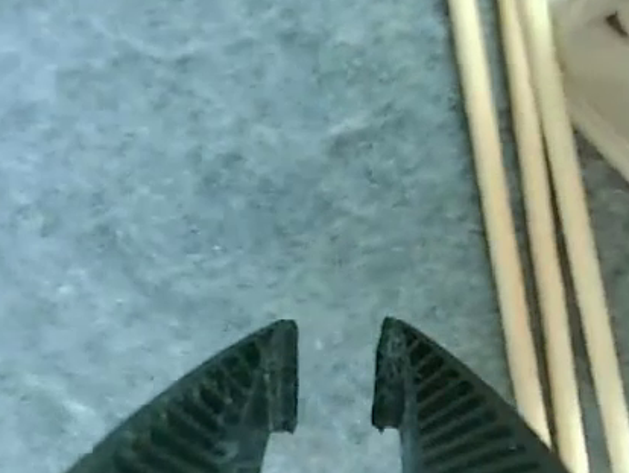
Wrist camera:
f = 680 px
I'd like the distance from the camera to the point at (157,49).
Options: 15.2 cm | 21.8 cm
15.2 cm
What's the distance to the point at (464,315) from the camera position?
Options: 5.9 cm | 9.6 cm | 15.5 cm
15.5 cm
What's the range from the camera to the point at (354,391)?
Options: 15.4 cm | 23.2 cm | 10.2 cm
15.4 cm
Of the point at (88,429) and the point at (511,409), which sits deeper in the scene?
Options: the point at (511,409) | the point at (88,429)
the point at (88,429)
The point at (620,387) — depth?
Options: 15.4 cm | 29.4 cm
15.4 cm
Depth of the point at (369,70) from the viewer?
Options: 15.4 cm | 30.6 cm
15.4 cm
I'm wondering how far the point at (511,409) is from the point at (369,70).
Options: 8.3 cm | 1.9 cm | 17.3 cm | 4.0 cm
8.3 cm
